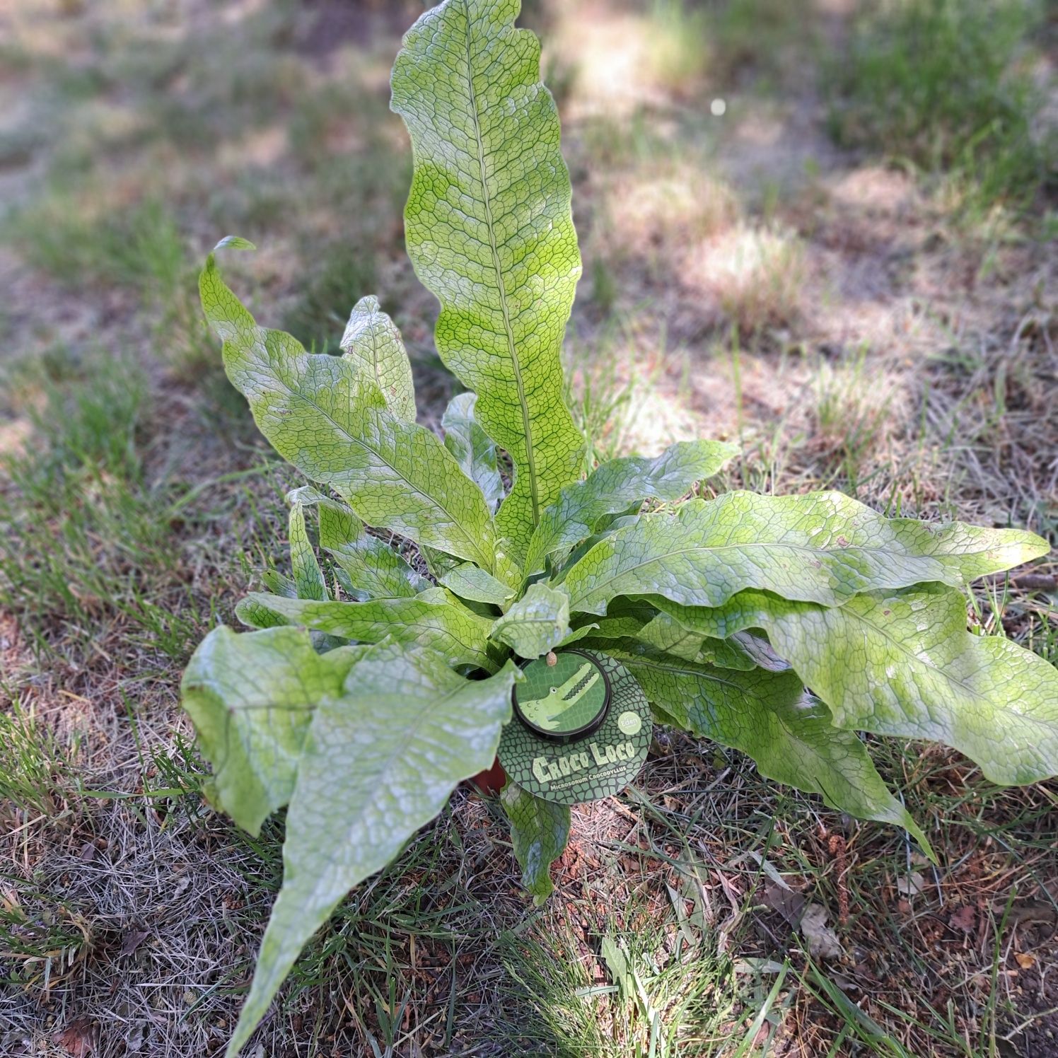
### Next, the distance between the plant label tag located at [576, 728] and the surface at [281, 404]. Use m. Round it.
approx 0.22 m

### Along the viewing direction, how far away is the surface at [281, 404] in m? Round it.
The camera is 0.52 m from the surface at [281, 404].

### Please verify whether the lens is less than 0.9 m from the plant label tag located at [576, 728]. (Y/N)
Y

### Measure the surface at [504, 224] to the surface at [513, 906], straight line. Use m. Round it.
The distance is about 0.35 m.

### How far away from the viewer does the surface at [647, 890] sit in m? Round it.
The surface at [647, 890] sits about 0.53 m away.

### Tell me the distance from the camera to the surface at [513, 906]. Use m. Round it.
The depth is 0.53 m.

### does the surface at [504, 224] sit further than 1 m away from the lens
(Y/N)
N

